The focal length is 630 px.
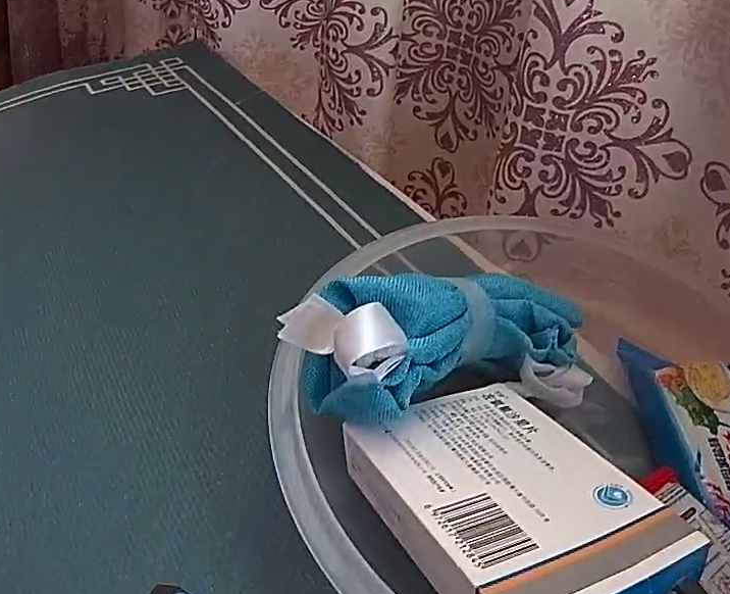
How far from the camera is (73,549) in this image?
172 millimetres

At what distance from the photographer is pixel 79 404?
0.217 meters

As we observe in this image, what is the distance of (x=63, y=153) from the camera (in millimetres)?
360

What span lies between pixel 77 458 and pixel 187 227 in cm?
14.1

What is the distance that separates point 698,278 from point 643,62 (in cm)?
10.5

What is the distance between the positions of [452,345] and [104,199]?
22.3 cm

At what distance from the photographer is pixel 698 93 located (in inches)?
9.88

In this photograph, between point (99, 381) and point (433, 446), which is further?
point (99, 381)

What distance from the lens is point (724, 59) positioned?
235mm

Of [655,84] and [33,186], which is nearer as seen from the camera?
[655,84]

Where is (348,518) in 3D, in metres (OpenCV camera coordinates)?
(-0.005, 0.059, 0.160)

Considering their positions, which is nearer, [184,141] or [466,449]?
[466,449]

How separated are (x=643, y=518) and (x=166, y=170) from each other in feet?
1.009

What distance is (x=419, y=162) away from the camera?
0.445 meters

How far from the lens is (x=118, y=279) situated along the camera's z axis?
27.3cm

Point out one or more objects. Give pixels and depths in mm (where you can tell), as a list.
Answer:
- blue cracker packet [702, 443]: 204 mm
- clear round plastic bowl [324, 515]
- rolled blue towel [427, 333]: 194 mm

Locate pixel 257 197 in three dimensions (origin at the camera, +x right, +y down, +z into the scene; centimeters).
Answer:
(-5.8, -5.5, 33.4)

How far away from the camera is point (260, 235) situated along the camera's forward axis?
307 millimetres
